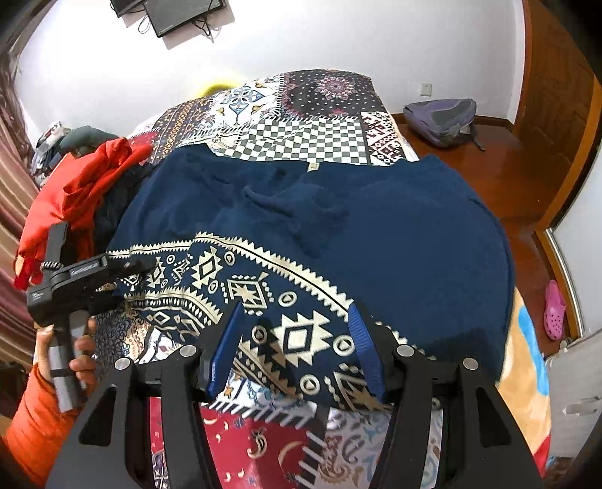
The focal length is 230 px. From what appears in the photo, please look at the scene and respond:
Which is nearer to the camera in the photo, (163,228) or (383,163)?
(163,228)

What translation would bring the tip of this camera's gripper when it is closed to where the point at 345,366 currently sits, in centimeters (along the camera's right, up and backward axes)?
(2.7, -2.9, 1.5)

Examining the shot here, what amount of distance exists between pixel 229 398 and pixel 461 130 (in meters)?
1.461

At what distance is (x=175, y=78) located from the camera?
3.107 feet

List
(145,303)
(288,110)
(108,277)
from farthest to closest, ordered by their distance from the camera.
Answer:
(288,110) → (145,303) → (108,277)

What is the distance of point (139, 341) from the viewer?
0.212 m

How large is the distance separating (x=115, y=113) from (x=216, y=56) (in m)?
0.806

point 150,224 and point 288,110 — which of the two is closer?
point 150,224

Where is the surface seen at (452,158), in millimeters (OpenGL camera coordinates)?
(866, 487, -987)

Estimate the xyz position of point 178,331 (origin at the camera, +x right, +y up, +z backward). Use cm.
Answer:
(-10.9, -7.8, -19.0)

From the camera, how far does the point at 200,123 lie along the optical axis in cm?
48.4

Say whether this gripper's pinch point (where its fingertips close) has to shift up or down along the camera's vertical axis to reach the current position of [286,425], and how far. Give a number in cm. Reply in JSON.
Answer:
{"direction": "down", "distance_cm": 7.0}

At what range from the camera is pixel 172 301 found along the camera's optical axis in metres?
0.198

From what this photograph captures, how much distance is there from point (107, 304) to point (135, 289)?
2.27 inches

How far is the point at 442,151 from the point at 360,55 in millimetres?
702

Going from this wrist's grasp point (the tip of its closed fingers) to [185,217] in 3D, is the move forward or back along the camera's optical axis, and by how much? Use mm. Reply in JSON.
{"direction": "forward", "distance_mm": 117}

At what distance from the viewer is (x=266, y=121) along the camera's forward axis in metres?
0.439

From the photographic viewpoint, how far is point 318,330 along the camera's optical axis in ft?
0.428

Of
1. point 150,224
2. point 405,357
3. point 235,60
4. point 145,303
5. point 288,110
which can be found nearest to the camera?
point 405,357

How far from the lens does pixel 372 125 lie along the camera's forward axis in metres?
0.409

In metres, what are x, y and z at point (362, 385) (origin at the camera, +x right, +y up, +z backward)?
(0.037, -0.075, -0.107)

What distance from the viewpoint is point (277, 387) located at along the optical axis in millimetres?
126

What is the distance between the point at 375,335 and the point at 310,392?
6.3 centimetres

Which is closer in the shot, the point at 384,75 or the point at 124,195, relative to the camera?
the point at 124,195

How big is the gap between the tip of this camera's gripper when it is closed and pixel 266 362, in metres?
0.038

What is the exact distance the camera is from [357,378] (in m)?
0.109

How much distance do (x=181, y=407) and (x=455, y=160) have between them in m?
1.400
